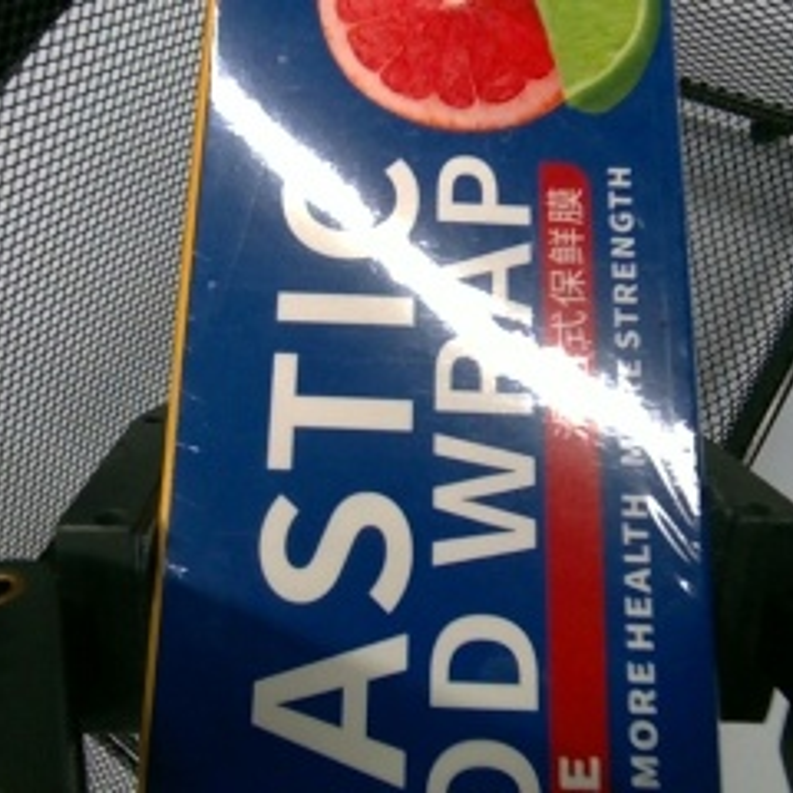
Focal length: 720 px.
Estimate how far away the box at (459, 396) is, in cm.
7.1
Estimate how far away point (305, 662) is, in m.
0.065
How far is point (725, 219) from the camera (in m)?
0.246
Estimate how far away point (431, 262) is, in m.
0.073
